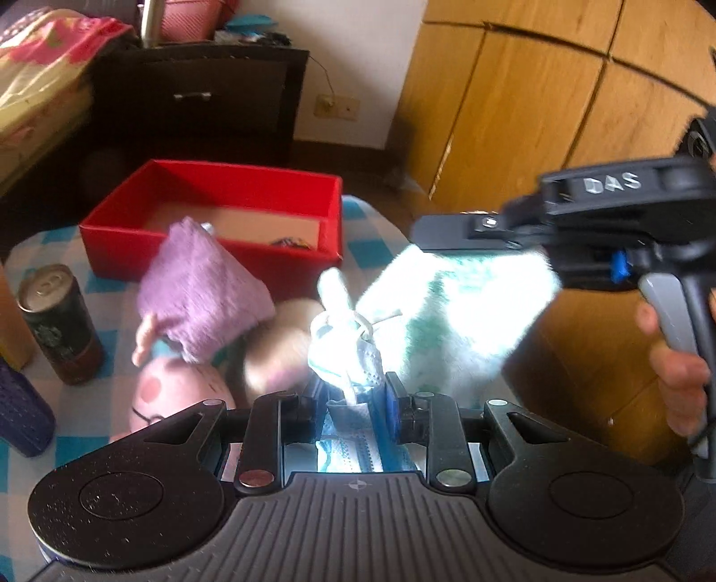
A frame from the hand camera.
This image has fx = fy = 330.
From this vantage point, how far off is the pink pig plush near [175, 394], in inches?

It's 7in away.

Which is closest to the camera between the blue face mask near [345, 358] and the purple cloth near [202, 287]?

The blue face mask is nearer the lens.

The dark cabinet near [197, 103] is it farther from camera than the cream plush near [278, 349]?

yep

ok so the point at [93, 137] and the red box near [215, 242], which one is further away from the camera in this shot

The point at [93, 137] sits farther back.

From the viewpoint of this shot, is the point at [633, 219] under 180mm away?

yep

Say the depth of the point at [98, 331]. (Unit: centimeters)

Roughly 25cm from the viewpoint.

